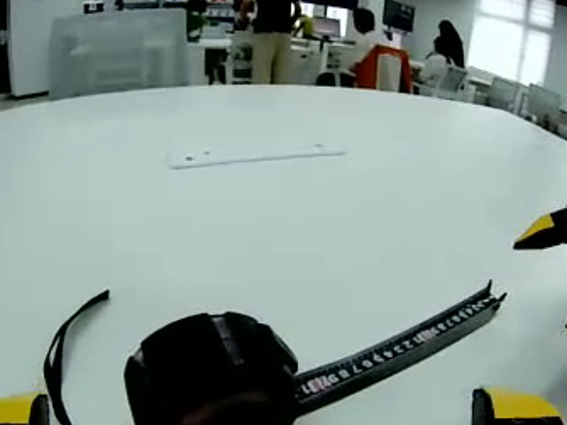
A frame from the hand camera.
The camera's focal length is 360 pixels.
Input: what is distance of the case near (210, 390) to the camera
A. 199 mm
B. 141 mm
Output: B. 141 mm
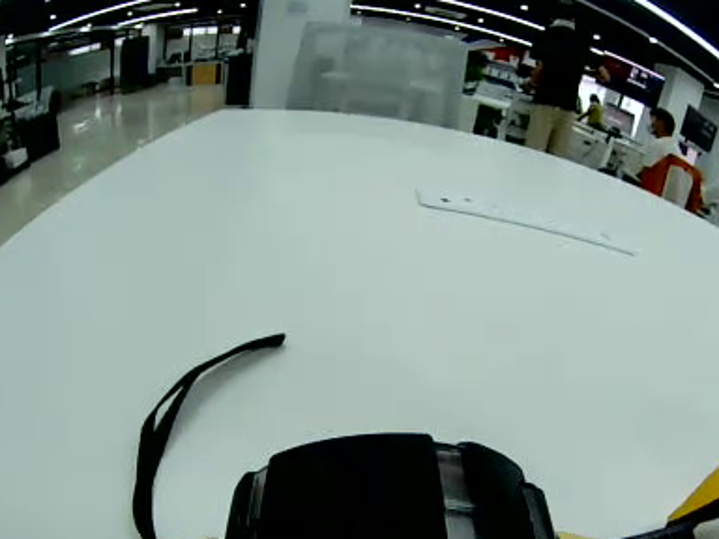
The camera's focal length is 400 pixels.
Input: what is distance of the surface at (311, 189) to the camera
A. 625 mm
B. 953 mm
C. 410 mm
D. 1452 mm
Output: C. 410 mm
